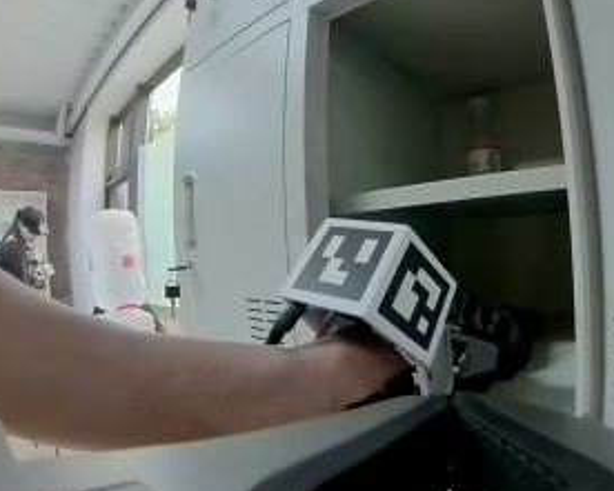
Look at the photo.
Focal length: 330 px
From the camera, how far is point (179, 254) in metres? 0.548
From the camera, how far is point (363, 87) in metres? 0.407
From the camera, how far is point (443, 154) in metres? 0.584
From the camera, how far is point (239, 121) in metres? 0.421
From the camera, how far is point (392, 363) in metres? 0.214
